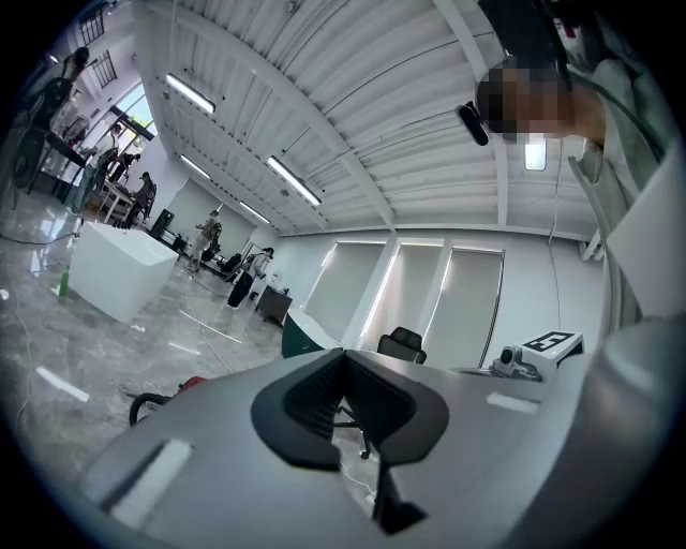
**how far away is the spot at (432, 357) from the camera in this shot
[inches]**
The camera is separated from the spot at (432, 357) by 68.0 in.

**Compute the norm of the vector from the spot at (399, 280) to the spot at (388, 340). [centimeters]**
A straight line from the spot at (399, 280) to the spot at (388, 340) would be 116.2 cm long.

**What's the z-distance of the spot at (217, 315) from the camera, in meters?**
The camera sees the spot at (217, 315) at a depth of 2.214 m.

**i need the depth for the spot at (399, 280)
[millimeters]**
From the viewpoint of this photo, the spot at (399, 280) is 2556 mm away.

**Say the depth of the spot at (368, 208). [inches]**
Seen from the camera, the spot at (368, 208) lies at a depth of 115.4 in.

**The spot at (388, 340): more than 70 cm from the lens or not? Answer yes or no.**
Yes.

